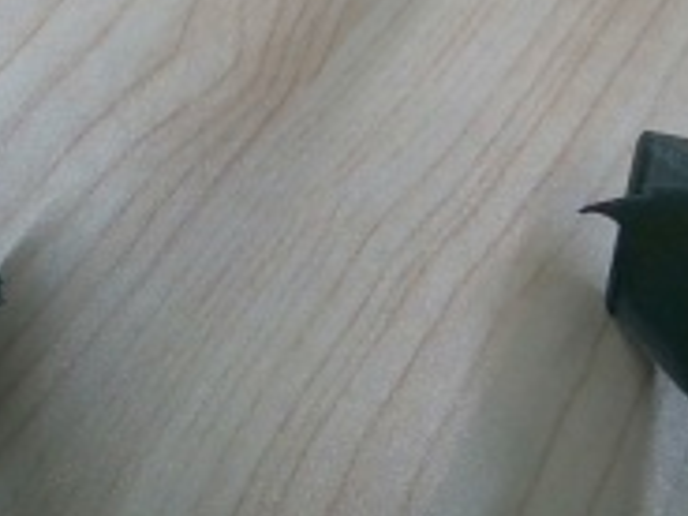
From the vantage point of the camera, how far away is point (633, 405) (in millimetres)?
105

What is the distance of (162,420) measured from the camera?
97mm

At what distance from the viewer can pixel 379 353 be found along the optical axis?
0.10m

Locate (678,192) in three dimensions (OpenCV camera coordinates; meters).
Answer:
(0.033, -0.007, 0.084)

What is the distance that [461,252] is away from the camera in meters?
0.11

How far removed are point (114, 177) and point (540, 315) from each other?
0.06m

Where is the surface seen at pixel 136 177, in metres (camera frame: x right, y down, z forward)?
(-0.028, -0.011, 0.107)

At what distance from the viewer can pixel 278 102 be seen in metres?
0.11

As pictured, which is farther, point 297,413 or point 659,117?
point 659,117

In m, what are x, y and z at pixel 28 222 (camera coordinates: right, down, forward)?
(-0.042, -0.005, 0.103)

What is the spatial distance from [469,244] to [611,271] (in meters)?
0.02

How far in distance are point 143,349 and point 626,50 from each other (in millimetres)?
82

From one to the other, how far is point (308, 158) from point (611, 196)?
0.136ft

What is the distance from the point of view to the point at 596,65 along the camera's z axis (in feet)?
0.40

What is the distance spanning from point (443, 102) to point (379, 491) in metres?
0.05

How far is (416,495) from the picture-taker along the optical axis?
9.8 cm

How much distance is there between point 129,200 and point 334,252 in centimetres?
2.8

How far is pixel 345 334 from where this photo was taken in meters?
0.10

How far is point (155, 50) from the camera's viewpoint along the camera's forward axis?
11.4 cm

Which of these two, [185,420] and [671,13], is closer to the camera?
[185,420]

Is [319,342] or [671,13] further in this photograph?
[671,13]
